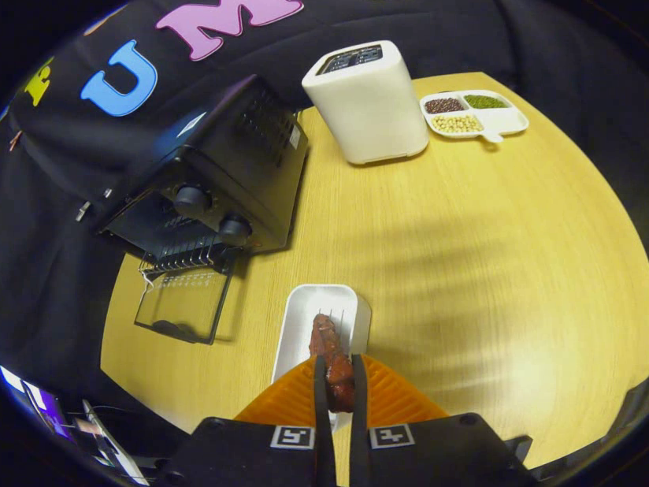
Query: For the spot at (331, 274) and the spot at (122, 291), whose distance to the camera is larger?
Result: the spot at (122, 291)
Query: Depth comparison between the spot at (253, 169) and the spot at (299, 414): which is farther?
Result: the spot at (253, 169)
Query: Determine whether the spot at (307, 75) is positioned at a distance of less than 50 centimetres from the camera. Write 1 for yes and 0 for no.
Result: 1
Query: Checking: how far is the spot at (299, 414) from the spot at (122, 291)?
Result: 79.0 centimetres
